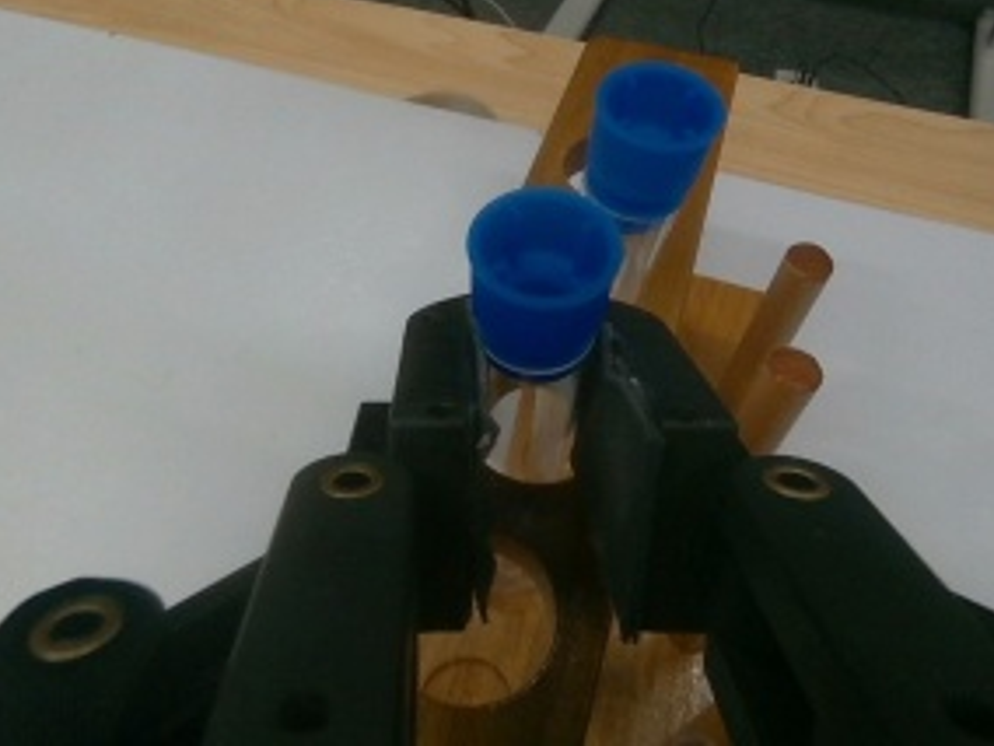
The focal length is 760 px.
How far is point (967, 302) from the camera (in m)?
0.236
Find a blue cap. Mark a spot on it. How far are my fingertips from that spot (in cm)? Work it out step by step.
Where the fingertips would meet: at (514, 369), depth ≈ 11.2 cm
Blue cap: at (544, 250), depth ≈ 8.0 cm
Ahead = object depth - fingertip depth = 8.0 - 11.2 = -3.2 cm
Right of the fingertips ≈ 0.1 cm
Down from the fingertips ≈ -1.4 cm
Distance = √(ahead² + right² + down²) = √((-3.2)² + 0.1² + (-1.4)²) = 3.5 cm
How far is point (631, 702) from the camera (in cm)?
15.4
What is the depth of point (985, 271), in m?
0.244
